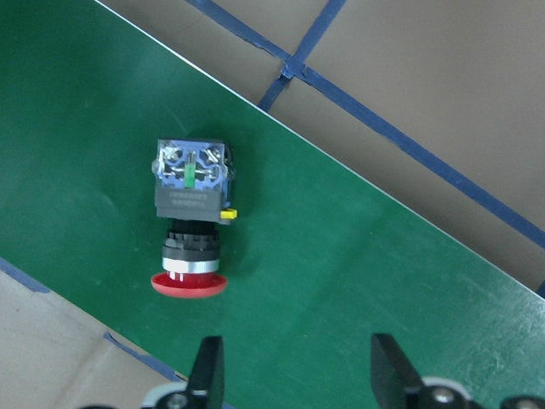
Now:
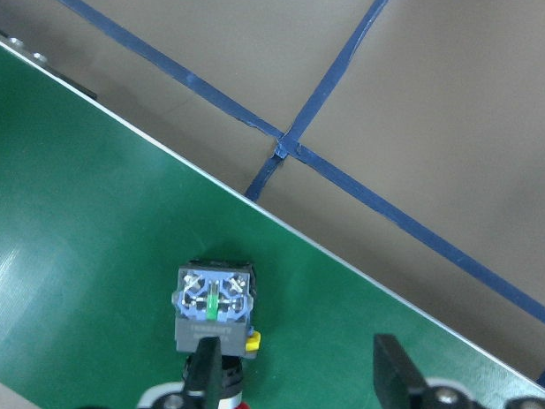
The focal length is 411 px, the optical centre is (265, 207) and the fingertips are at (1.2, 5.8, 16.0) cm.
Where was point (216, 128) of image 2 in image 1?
[224, 49]
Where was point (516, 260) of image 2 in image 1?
[513, 183]
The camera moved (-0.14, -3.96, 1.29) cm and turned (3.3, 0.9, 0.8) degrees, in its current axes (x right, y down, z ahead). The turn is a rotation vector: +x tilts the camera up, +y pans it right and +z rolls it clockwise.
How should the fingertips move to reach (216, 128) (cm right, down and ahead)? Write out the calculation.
Same point in image 1: (224, 49)
Lens distortion: small
Corrected for the turn = (224, 49) rotated by (-3.3, -0.9, -0.8) degrees = (216, 76)
Parallax in y = 76 − 128 = -52 px
Pixels from centre = 76 − 207 = -131 px
Depth = (focal length × move down − pixels from centre × move ahead) ÷ parallax = (411 × (-3.96) − (-131) × 1.29) ÷ (-52) = (-1627.56 − (-168.99)) ÷ (-52) = -1458.57 ÷ (-52) = 28.0 cm
Right of the camera = (x − centre x) × depth ÷ focal length = (216 − 265) × 28.0 ÷ 411 = -3.3 cm
Down from the camera = (y − centre y) × depth ÷ focal length = (128 − 207) × 28.0 ÷ 411 = -5.4 cm
Offset = (right, down, depth) − fingertips = (-3.3, -5.4, 28.0) − (1.2, 5.8, 16.0) = (-4.5, -11.2, 12.0) cm
Would closing now pinch that exact spot? no
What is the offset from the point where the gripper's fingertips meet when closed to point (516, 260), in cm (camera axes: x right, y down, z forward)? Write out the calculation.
Same point in image 1: (513, 183)
Lens distortion: small
Corrected for the turn = (513, 183) rotated by (-3.3, -0.9, -0.8) degrees = (504, 203)
Parallax in y = 203 − 260 = -57 px
Pixels from centre = 203 − 207 = -4 px
Depth = (focal length × move down − pixels from centre × move ahead) ÷ parallax = (411 × (-3.96) − (-4) × 1.29) ÷ (-57) = (-1627.56 − (-5.16)) ÷ (-57) = -1622.4 ÷ (-57) = 28.5 cm
Right of the camera = (x − centre x) × depth ÷ focal length = (516 − 265) × 28.5 ÷ 411 = 17.4 cm
Down from the camera = (y − centre y) × depth ÷ focal length = (260 − 207) × 28.5 ÷ 411 = 3.7 cm
Offset = (right, down, depth) − fingertips = (17.4, 3.7, 28.5) − (1.2, 5.8, 16.0) = (16.2, -2.1, 12.5) cm
Would closing now pinch that exact spot? no
